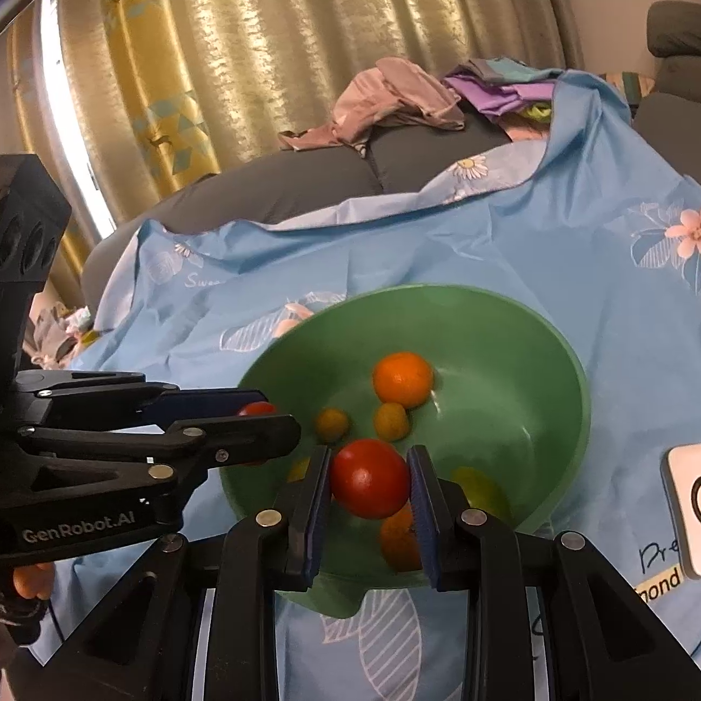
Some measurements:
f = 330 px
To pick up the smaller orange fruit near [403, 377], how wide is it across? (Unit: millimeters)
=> 45mm
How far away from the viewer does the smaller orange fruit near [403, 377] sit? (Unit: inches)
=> 9.4in
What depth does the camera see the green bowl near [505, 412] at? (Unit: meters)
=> 0.221m
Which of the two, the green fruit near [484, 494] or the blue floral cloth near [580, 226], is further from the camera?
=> the blue floral cloth
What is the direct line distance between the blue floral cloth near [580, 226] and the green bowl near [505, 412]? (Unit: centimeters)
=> 42.5cm
